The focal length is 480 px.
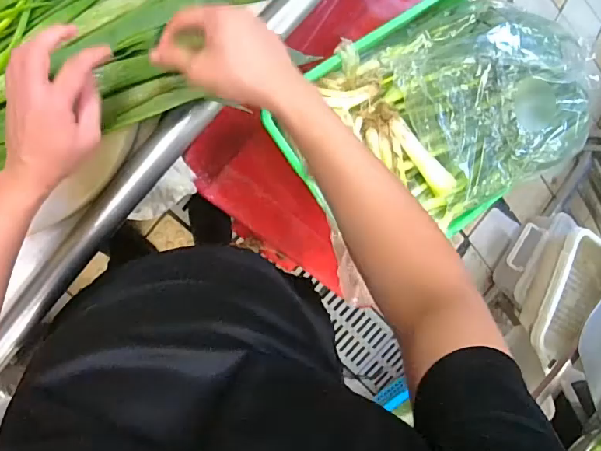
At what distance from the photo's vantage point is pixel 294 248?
92.8cm

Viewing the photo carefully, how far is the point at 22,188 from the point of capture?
0.368m

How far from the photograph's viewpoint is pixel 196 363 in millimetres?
304

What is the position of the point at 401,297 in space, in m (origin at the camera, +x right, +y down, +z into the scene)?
(0.085, 0.057, 0.391)

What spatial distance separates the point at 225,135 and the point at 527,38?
0.579 m

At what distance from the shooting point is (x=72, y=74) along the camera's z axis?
0.360 m

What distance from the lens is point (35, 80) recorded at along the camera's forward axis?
1.127 feet

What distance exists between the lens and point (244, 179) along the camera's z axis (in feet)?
2.895

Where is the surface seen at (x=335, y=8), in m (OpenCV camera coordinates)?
(0.093, -0.413, 0.866)

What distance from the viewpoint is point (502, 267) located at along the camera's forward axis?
141.1 cm

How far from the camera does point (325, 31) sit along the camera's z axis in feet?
2.848

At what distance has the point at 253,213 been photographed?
0.892 meters

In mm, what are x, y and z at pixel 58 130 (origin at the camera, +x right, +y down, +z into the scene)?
(-198, -85, 363)
